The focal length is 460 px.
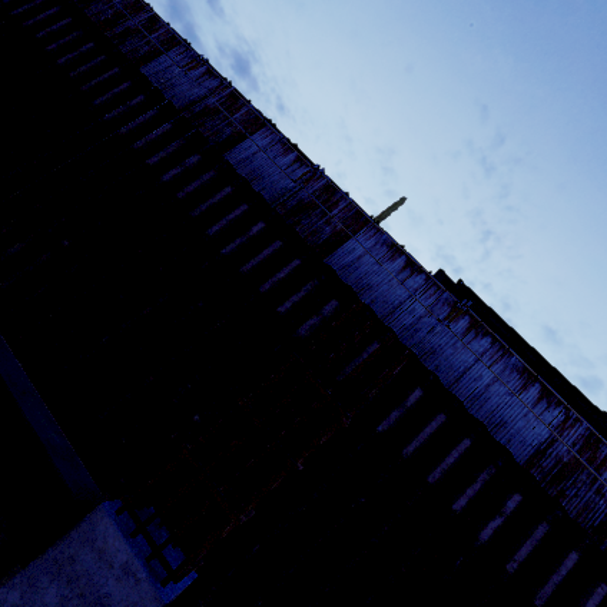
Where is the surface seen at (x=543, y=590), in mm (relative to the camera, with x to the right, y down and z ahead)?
(3292, 3870, 6333)

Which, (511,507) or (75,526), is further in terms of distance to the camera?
(511,507)

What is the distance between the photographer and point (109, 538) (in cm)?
255

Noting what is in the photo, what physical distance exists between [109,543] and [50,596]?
0.34 meters

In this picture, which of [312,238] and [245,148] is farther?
[245,148]

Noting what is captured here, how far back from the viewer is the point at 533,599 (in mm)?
6319

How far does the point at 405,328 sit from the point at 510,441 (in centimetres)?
308

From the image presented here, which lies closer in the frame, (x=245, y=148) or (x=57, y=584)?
(x=57, y=584)

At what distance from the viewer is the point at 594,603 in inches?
246

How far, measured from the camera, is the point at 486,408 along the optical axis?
31.1 feet

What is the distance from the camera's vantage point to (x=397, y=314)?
10234mm

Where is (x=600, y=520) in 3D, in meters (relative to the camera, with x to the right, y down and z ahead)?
(5.72, 4.11, 8.73)

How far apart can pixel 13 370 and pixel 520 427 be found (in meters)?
9.08

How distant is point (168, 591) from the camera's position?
2.54 m

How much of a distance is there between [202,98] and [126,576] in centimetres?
1243

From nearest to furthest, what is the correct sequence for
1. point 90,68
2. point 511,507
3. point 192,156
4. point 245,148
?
point 511,507
point 192,156
point 90,68
point 245,148

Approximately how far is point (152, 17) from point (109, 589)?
1548 centimetres

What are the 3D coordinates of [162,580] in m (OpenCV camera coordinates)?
(-0.72, 1.42, 2.54)

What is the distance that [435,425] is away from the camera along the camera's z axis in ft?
23.2

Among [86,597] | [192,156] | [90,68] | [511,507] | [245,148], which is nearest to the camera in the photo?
[86,597]

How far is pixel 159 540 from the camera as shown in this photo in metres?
2.89

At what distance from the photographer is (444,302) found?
33.7ft

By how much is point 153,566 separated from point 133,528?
0.23 metres
